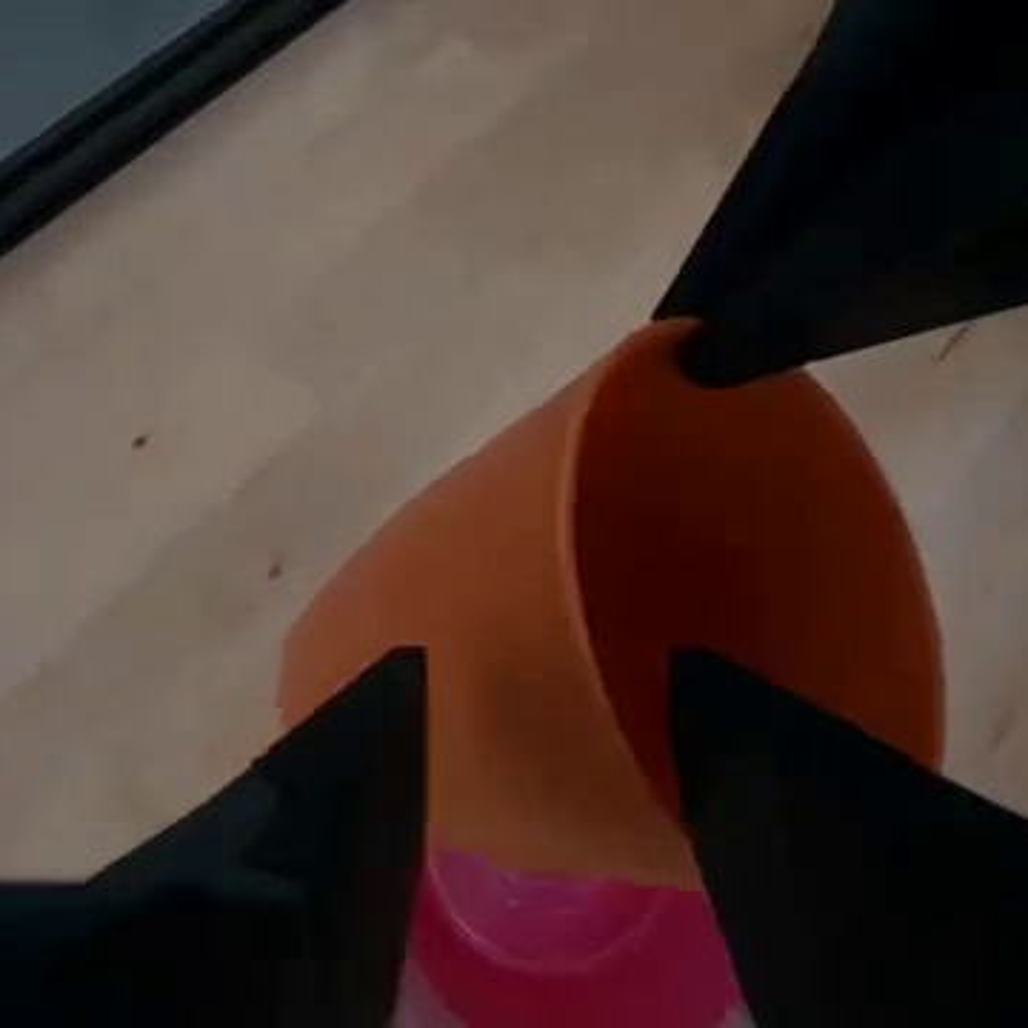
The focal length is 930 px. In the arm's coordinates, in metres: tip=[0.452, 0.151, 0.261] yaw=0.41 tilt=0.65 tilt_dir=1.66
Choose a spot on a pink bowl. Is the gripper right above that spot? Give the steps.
Pink bowl: pixel (543, 952)
Going straight down, the gripper lands at: (543, 683)
Error right in the image: about 0.064 m
Error up in the image: about -0.065 m
Image right, in the arm's axes = (cos(yaw), sin(yaw)) = (cos(0.41), sin(0.41)) = (0.917, 0.399)
Image up, in the arm's axes = (-sin(yaw), cos(yaw)) = (-0.399, 0.917)
Move = error right * image right + error up * image up = 0.064 * (0.917, 0.399) + (-0.065) * (-0.399, 0.917) = (0.085, -0.034) m
Goal = tip + move = (0.452, 0.151) + (0.085, -0.034) = (0.537, 0.117) m
Distance to move = sqrt(0.085^2 + (-0.034)^2) = 0.092 m
Lined up (within 0.02 m)? 0.092 >= 0.02, so no
